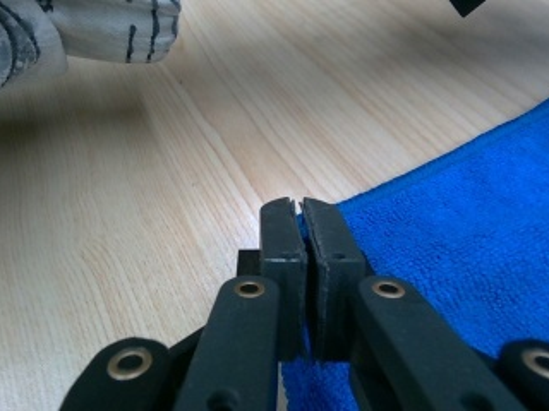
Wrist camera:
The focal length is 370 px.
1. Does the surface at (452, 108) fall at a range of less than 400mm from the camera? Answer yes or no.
Yes
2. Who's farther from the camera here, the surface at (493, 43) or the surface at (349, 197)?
The surface at (493, 43)
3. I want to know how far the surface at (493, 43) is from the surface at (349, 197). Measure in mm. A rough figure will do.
140mm
